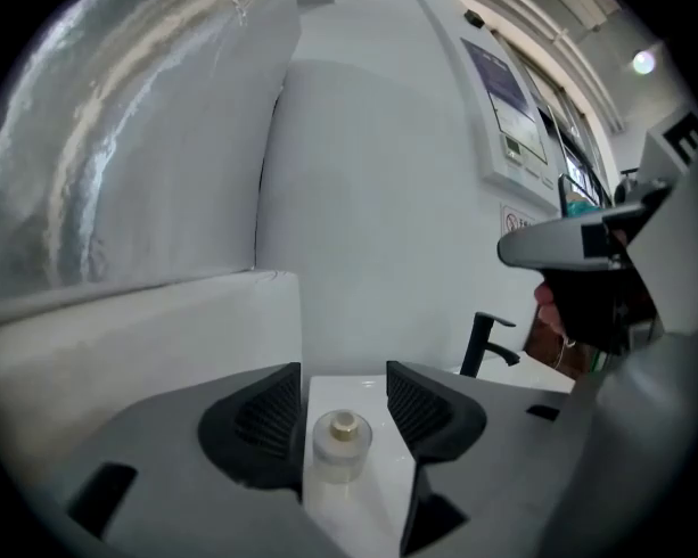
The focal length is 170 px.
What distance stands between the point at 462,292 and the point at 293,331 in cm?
40.9

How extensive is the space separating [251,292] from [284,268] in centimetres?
17.5

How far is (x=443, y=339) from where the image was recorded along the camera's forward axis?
1.310ft

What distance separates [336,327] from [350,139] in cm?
42.5

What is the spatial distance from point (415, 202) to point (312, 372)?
45.6 cm

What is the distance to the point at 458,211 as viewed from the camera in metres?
0.375

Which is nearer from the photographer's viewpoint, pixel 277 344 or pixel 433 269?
pixel 277 344

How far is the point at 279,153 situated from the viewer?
1.029 ft

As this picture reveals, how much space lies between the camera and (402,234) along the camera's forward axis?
0.362 m

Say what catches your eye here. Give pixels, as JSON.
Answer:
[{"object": "black faucet", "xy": [476, 344]}, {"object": "bottle", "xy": [342, 446]}]

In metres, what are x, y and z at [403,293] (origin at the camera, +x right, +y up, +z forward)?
(0.122, -0.032, 0.374)

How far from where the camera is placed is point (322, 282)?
1.150 ft

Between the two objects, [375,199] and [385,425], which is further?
[375,199]

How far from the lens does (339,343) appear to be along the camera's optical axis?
365 mm

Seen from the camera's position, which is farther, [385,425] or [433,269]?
[433,269]

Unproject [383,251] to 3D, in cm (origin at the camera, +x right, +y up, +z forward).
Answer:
(7.3, 6.0, 36.0)

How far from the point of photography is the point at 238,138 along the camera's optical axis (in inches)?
6.58

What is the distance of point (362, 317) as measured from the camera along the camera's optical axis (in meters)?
0.367
